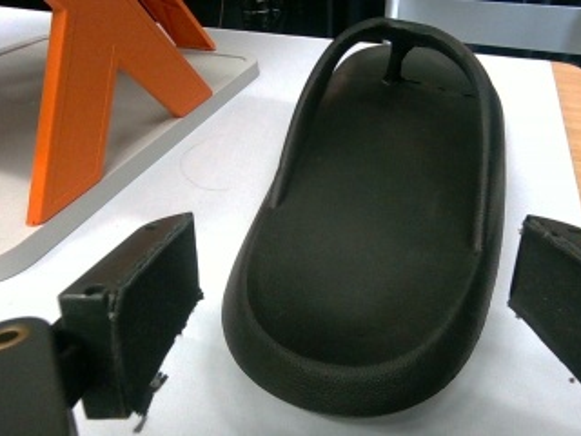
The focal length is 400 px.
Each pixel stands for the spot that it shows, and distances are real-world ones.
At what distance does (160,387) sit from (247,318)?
39 mm

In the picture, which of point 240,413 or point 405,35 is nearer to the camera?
point 240,413

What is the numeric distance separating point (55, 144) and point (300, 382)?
0.147 m

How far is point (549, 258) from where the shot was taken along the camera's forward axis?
0.081m

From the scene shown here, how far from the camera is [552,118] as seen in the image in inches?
10.10

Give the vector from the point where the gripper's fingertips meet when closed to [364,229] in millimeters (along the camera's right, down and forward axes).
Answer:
(13, -2, 44)

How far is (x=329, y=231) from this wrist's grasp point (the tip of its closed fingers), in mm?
44

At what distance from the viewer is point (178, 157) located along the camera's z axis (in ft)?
0.781

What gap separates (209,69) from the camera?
32.0cm

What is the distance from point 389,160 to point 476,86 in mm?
51

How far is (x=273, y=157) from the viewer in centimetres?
23.5

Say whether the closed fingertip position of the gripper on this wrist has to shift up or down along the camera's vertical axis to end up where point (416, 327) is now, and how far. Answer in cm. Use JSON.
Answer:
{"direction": "down", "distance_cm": 2.7}

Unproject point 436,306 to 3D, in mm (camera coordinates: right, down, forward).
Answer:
(47, 28, 123)

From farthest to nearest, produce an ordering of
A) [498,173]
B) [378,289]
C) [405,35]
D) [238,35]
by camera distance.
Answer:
[238,35]
[405,35]
[498,173]
[378,289]

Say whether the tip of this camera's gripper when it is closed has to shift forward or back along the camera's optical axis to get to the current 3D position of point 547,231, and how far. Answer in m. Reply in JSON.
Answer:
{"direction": "back", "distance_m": 0.029}

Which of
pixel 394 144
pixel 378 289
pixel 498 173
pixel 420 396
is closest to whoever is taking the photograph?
pixel 420 396

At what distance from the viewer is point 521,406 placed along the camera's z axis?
119mm

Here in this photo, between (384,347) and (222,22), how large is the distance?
1820 mm

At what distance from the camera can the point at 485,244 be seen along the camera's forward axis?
13.7 cm

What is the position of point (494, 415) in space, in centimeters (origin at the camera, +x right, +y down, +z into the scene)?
(6.3, 6.1, 11.8)

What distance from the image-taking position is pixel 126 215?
0.200 meters

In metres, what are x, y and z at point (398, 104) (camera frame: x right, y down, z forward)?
(0.067, -0.070, 0.239)

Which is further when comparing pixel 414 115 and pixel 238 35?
pixel 238 35

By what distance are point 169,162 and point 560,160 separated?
228 millimetres

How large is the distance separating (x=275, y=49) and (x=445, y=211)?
0.282 metres

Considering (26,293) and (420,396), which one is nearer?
(420,396)

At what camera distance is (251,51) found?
1.240ft
